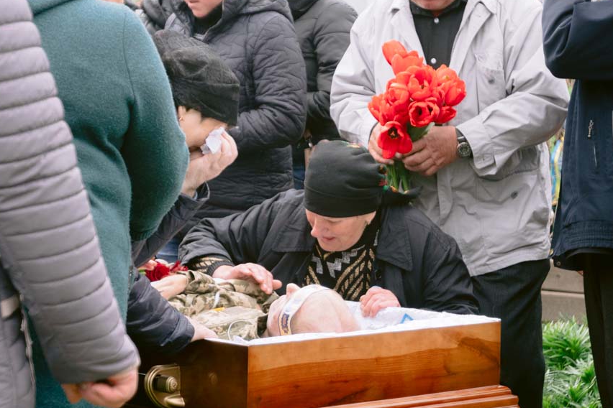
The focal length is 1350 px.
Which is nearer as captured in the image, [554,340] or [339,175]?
[339,175]

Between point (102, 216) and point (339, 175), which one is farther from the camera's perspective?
point (339, 175)

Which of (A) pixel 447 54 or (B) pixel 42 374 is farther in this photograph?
(A) pixel 447 54

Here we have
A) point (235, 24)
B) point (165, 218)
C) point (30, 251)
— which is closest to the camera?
point (30, 251)

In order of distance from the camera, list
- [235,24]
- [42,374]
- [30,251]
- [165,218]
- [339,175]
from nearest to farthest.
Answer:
[30,251] < [42,374] < [165,218] < [339,175] < [235,24]

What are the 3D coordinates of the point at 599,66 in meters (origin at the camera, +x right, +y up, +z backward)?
(0.90, 0.42, -4.10)

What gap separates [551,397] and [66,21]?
415 cm

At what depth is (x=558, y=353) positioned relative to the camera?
6821 millimetres

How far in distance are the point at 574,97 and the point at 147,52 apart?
6.32 ft

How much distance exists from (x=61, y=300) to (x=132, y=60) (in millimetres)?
854

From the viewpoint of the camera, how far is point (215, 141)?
3674 mm

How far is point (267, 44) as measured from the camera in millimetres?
5287

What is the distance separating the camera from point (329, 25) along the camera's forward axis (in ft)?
19.5

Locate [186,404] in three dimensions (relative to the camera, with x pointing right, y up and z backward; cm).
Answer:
(-32, -54, -363)

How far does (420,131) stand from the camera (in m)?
4.51

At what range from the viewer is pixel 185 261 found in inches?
174

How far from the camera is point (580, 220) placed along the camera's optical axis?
420 cm

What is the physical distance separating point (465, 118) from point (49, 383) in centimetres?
241

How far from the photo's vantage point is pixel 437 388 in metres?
3.82

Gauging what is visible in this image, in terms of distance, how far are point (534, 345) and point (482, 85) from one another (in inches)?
37.6

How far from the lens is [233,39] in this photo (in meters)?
5.33

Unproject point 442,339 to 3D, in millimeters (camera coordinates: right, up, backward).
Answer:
(386, -384, -3806)

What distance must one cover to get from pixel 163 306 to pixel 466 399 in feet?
3.30
